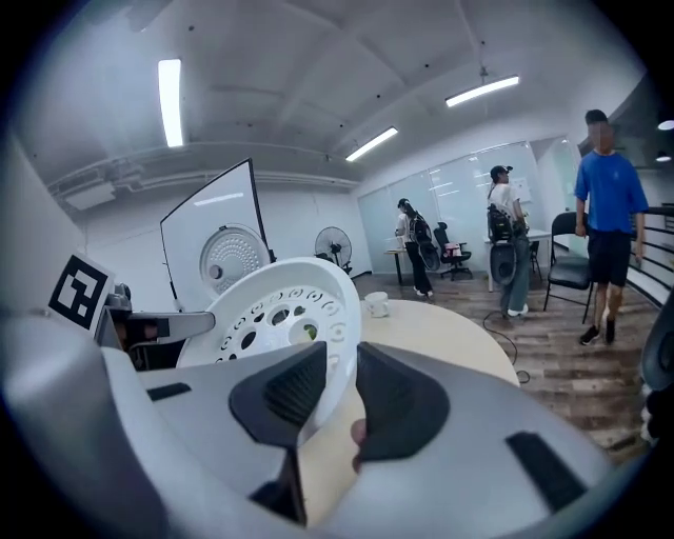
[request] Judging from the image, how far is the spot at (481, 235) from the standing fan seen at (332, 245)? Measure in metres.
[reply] 2.98 m
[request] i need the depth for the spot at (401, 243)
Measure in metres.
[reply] 2.87 m
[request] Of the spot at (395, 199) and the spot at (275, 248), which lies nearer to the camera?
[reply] The spot at (275, 248)
